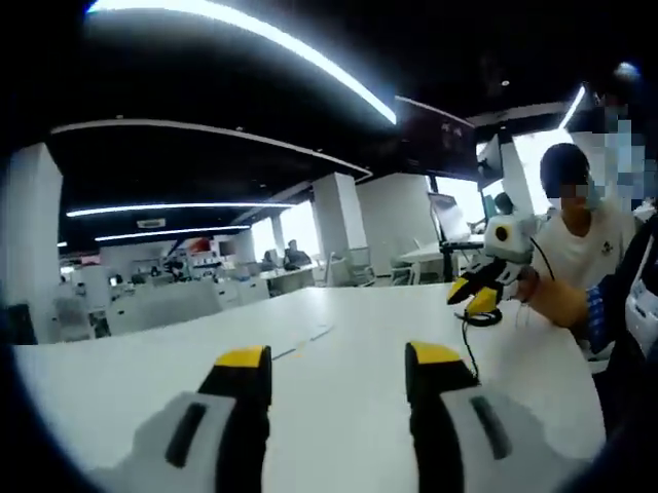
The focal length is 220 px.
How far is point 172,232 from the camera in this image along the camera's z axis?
4.833 m

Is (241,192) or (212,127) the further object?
(241,192)

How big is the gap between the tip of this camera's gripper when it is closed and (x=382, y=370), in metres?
0.269

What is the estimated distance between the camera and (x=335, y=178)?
195.74 inches

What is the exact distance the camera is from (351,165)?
4.731 meters

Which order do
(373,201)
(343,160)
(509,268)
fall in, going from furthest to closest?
1. (373,201)
2. (343,160)
3. (509,268)

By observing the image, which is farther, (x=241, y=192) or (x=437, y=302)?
(x=241, y=192)

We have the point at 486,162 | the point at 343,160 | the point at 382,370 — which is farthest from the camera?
the point at 343,160

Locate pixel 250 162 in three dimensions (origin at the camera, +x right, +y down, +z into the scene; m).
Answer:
(-1.615, -1.592, 3.728)

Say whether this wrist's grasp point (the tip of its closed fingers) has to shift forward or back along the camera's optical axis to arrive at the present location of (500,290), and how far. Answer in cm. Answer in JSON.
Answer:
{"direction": "forward", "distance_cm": 9.6}

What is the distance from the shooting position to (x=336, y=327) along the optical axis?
0.582m

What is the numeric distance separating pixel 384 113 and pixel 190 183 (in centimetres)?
383.5

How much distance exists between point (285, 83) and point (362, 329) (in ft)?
8.943

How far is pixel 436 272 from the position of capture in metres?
2.650

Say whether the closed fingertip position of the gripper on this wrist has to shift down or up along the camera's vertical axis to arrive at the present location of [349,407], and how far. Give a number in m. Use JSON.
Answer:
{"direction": "down", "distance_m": 0.171}

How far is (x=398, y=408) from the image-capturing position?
0.701 feet

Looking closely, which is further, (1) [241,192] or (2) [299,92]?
(1) [241,192]

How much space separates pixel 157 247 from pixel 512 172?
8.982 meters

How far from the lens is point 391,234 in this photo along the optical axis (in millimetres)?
5596

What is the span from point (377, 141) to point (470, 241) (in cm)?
380.0

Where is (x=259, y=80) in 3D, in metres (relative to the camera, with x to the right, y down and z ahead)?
(-0.868, -1.912, 1.859)

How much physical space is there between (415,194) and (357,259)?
2.452 meters

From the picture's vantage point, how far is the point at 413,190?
5.176 meters

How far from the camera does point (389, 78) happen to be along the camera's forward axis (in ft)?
7.213

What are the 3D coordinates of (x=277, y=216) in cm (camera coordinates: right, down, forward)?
(-165.9, -85.5, 607.9)

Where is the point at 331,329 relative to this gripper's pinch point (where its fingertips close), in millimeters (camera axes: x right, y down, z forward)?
(-6, 180, 445)

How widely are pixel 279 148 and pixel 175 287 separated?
3.315 meters
